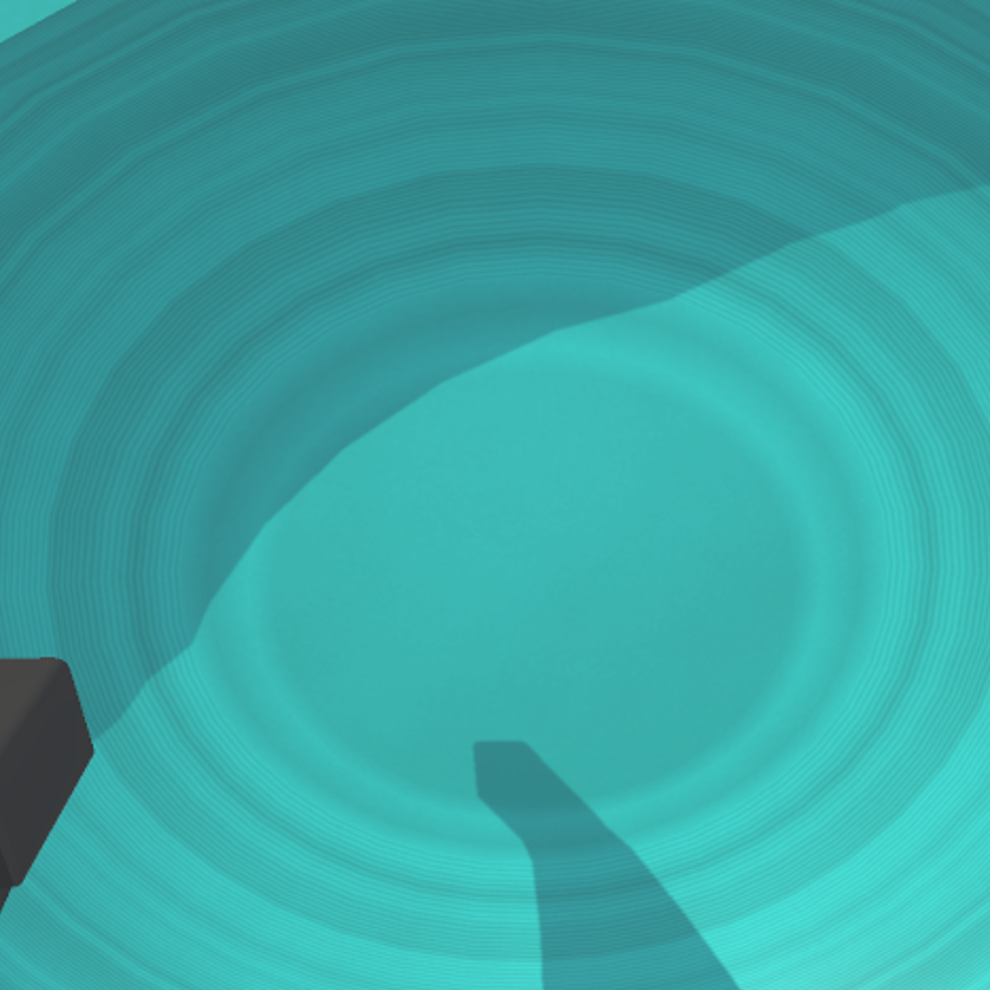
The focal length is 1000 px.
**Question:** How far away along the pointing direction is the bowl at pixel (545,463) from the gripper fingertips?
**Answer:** around 4.7 cm

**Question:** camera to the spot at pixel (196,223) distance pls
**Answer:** around 10.3 cm

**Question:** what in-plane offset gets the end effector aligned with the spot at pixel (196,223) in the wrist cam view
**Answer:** left: 3.6 cm; up: 3.3 cm

